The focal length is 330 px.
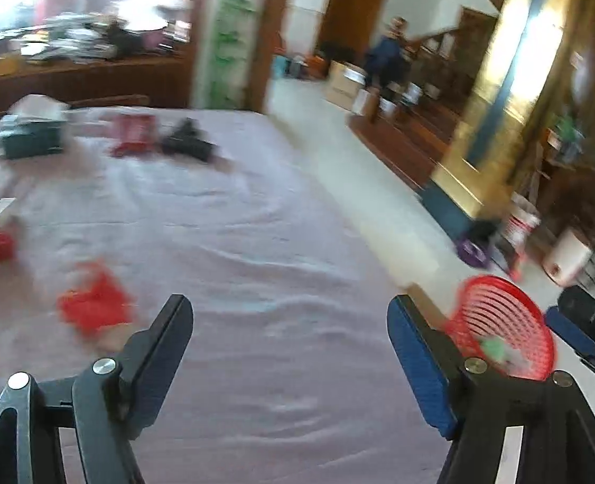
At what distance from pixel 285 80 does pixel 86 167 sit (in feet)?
12.575

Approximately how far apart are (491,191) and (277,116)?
197.4 cm

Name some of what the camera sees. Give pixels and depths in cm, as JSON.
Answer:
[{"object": "teal box", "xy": [30, 136], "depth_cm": 42.1}, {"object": "crumpled red wrapper", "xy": [95, 304], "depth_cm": 29.5}, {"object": "dark red pack", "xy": [133, 134], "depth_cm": 55.6}]

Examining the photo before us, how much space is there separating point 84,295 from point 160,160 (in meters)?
0.315

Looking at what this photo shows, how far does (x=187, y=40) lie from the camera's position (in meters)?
0.758

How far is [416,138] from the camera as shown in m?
2.691

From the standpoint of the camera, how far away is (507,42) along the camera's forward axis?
1346mm

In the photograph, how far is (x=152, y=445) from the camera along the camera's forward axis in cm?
22.3

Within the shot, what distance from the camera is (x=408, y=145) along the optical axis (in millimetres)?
2613

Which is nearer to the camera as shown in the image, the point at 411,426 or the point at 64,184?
the point at 411,426

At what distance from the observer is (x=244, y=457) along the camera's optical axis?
0.784ft

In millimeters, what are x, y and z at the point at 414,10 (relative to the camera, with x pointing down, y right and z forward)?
(-3755, 1980, 4091)

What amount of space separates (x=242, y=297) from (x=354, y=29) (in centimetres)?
512.8

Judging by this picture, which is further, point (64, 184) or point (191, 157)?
point (191, 157)

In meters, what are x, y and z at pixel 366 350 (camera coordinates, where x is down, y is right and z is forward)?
(0.124, 0.078, 0.348)

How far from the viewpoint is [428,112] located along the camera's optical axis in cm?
284.4

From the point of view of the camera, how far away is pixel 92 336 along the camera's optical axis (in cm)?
28.0

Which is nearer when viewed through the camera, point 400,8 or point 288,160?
point 288,160
